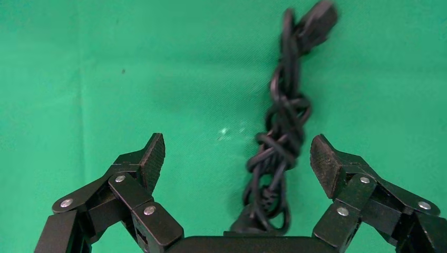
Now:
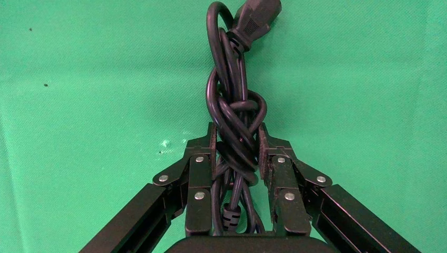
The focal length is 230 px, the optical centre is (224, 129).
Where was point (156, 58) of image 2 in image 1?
[225, 54]
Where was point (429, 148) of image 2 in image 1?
out of view
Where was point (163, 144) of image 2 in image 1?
[222, 132]
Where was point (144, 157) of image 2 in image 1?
[203, 142]
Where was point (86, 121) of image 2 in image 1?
[155, 105]
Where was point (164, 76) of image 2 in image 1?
[231, 71]
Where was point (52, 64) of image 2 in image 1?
[132, 53]
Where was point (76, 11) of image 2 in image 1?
[159, 8]
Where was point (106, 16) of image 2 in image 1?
[185, 14]
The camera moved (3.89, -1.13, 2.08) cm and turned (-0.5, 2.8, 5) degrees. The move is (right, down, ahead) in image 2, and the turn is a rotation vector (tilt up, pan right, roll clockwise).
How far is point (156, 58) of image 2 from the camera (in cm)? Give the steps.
Match in image 1: (225, 54)
Lens distortion: small
Without the rotation = (225, 54) rotated by (0.5, -2.8, -5) degrees = (207, 52)
Shift in x = 207 − 156 = 51 px
Pixels from centre = 207 − 224 = -17 px
Depth = (focal length × move right − pixels from centre × move ahead) ÷ shift = (230 × 3.89 − (-17) × 2.08) ÷ 51 = (894.7 − (-35.36)) ÷ 51 = 930.06 ÷ 51 = 18.2 cm
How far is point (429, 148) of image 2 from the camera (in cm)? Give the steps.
Match in image 1: out of view, so can't triangulate
Depth by eye ≈ 18.4 cm
